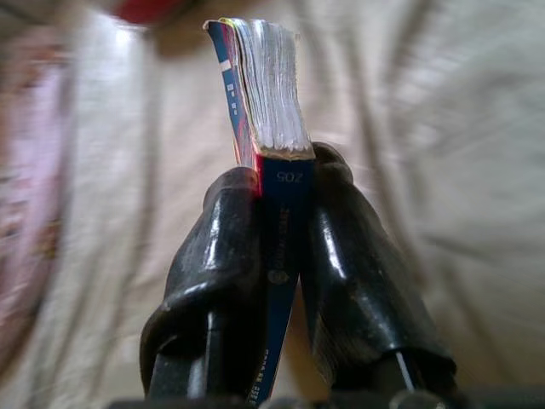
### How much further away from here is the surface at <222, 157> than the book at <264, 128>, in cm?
28.8 cm

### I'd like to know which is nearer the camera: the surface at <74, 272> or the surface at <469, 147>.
the surface at <469, 147>

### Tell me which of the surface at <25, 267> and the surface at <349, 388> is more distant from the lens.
the surface at <25, 267>

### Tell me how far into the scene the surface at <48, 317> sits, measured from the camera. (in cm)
50.3 cm

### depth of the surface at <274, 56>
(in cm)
8.2 cm

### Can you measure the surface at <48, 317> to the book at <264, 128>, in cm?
57.1 cm

